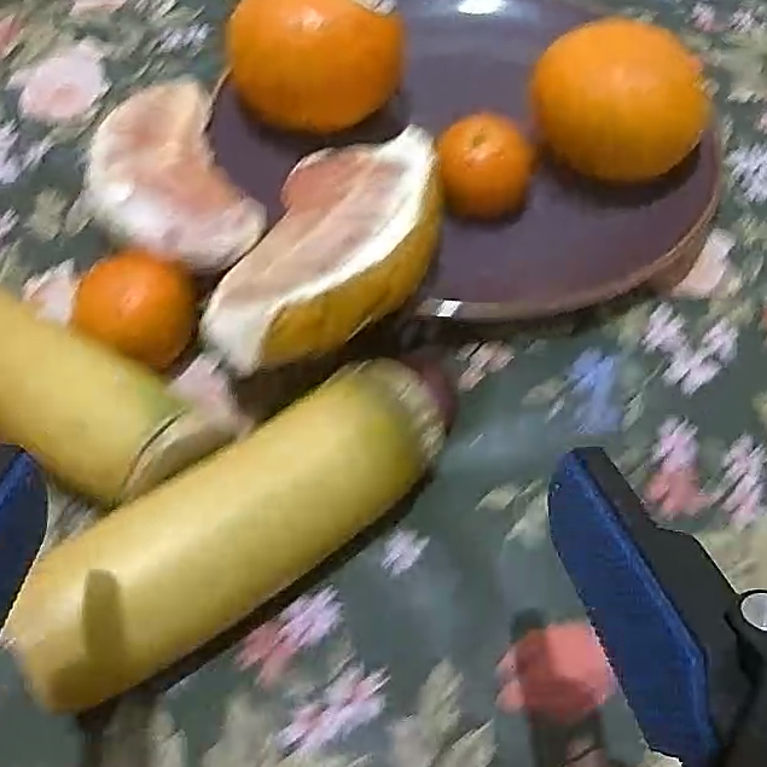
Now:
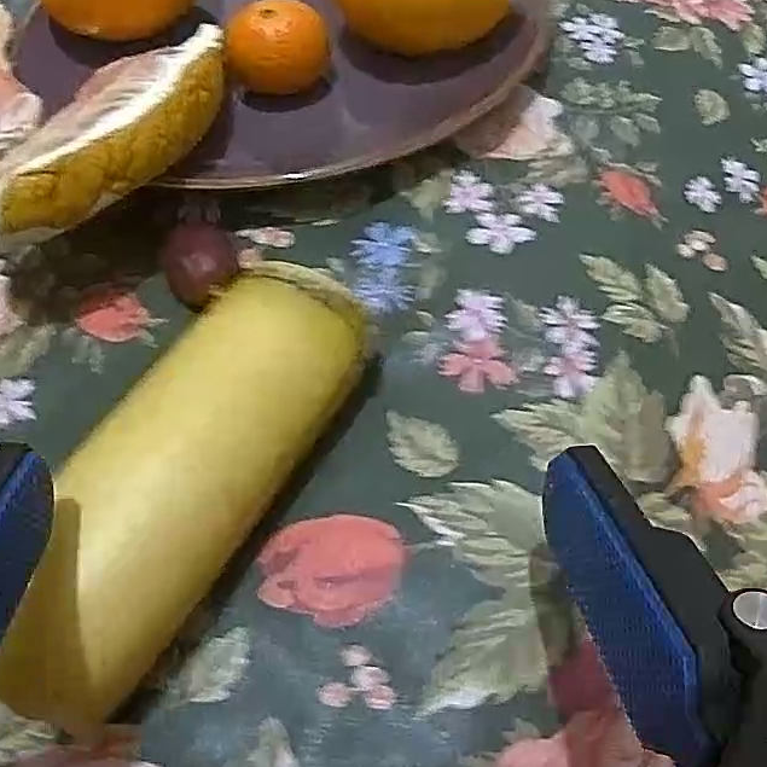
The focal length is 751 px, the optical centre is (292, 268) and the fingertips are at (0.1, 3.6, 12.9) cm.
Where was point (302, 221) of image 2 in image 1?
[513, 344]
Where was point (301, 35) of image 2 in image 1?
[508, 160]
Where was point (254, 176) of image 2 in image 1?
[478, 307]
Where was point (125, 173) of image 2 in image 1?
[378, 306]
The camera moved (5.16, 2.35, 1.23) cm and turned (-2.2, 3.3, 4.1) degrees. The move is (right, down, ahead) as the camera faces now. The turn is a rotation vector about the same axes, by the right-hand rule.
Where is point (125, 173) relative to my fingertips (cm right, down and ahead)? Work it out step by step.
Match in image 1: (378, 306)
Lens distortion: small
With the camera's turn undone = (378, 306) rotated by (2.2, -3.3, -4.1) degrees = (336, 272)
Parallax in x = 336 - 125 = 211 px
Pixels from centre = 336 - 292 = 44 px
Depth = (focal length · move right - pixels from centre · move ahead) / parallax = (751 · 5.16 - 44 · 1.23) / 211 = (3875.16 - 54.12) / 211 = 3821.04 / 211 = 18.1 cm
Right of the camera ≈ -4.2 cm
Down from the camera ≈ -2.4 cm
Offset = (right, down, depth) - fingertips = (-4.2, -2.4, 18.1) - (0.1, 3.6, 12.9) = (-4.3, -6.0, 5.2) cm
Is that point where the fingertips would close? no
